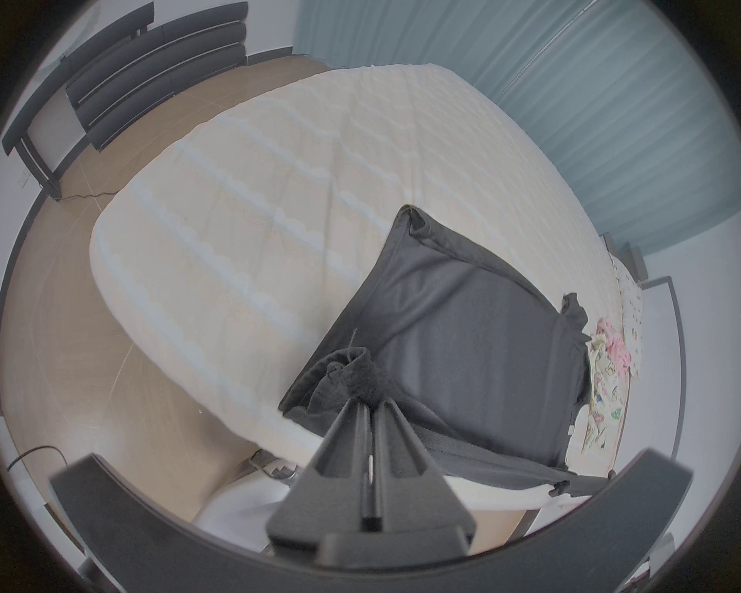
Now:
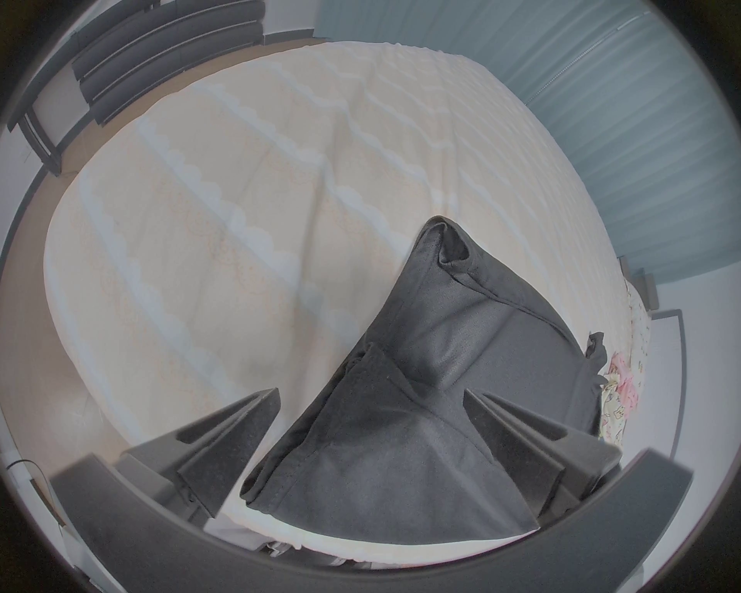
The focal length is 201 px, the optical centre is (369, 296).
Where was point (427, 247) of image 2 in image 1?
[401, 224]
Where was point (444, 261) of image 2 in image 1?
[413, 231]
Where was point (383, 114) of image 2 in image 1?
[365, 136]
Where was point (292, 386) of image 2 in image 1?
[322, 311]
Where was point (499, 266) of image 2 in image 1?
[456, 235]
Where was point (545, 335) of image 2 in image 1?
[510, 288]
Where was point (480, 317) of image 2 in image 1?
[445, 269]
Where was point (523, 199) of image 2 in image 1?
[482, 187]
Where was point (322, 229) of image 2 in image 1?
[334, 218]
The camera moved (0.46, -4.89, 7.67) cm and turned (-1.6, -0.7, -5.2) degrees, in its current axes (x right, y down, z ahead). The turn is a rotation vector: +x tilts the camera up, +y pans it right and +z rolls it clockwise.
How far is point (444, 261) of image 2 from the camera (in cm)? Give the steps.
Match in image 1: (413, 231)
Lens distortion: small
With the camera's turn undone = (413, 231) rotated by (1.6, 0.7, 5.2) degrees = (422, 229)
Shift in y = 229 - 261 = -32 px
Pixels from centre = 229 - 296 = -67 px
Depth = (focal length * move down - pixels from centre * move ahead) / shift = (201 * (-4.89) - (-67) * 7.67) / (-32) = (-982.89 - (-513.89)) / (-32) = -469 / (-32) = 14.7 cm
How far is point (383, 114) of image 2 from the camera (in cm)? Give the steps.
Match in image 1: (365, 136)
Lens distortion: too large to triangulate
Estimated depth ~ 18.5 cm
